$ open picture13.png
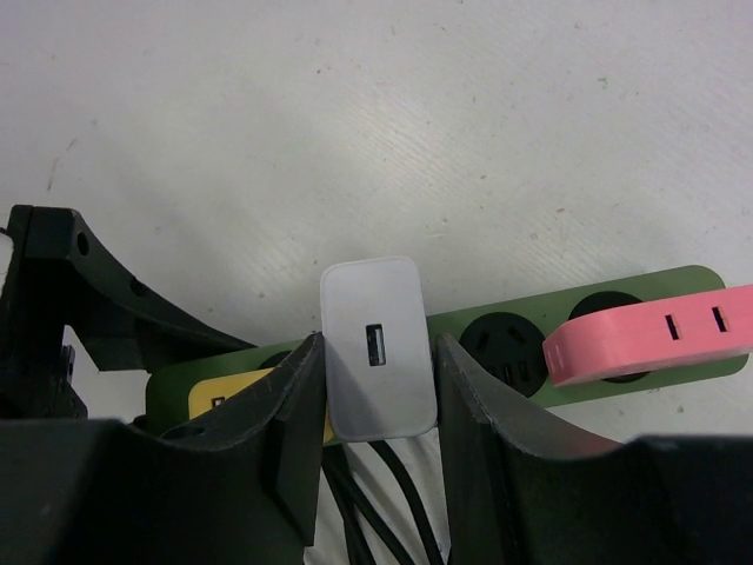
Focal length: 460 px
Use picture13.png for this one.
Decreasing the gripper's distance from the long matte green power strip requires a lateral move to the left.
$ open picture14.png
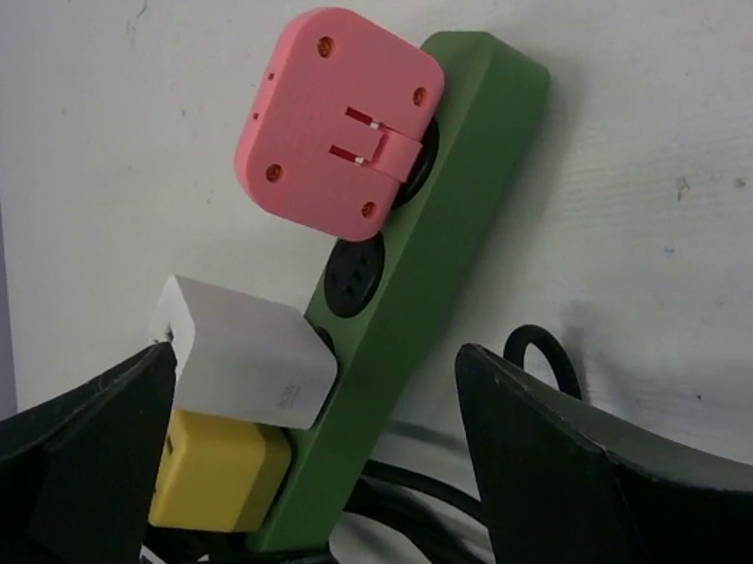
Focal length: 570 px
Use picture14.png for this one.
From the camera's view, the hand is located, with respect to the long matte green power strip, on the left.
